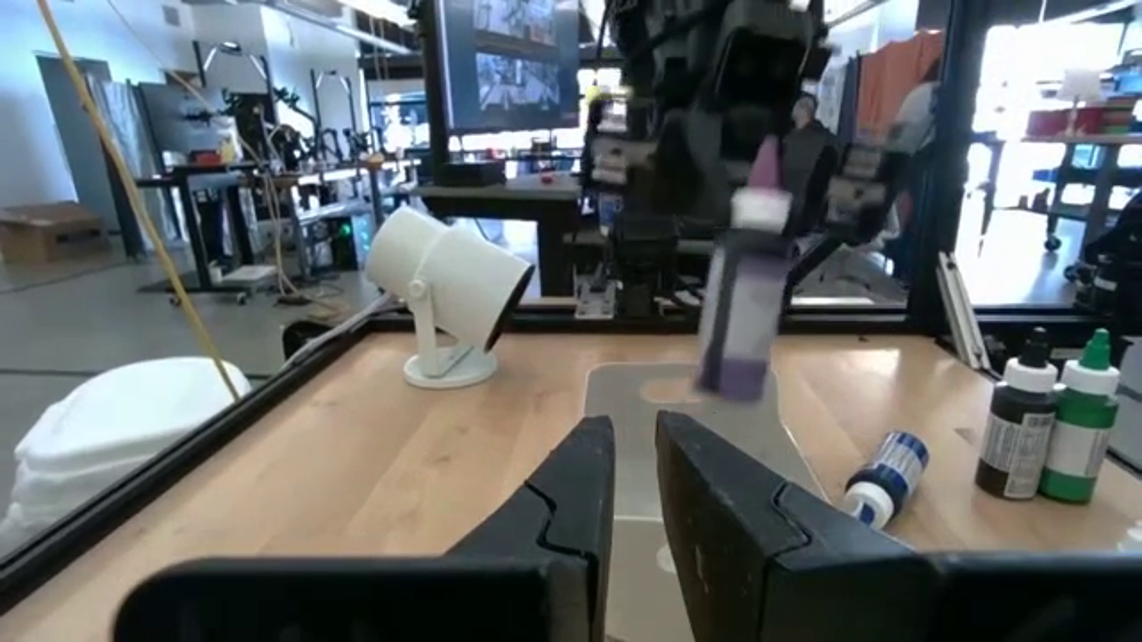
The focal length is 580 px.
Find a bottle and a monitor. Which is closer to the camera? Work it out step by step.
Bottle: pixel (1089, 403), depth ≈ 37.5 cm
Monitor: pixel (509, 38), depth ≈ 134.8 cm
Depths: 37.5 < 134.8
Closer: bottle
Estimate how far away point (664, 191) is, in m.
0.326
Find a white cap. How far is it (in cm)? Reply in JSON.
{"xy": [866, 502], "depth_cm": 36.8}
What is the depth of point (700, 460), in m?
0.083
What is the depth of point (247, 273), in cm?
388.3
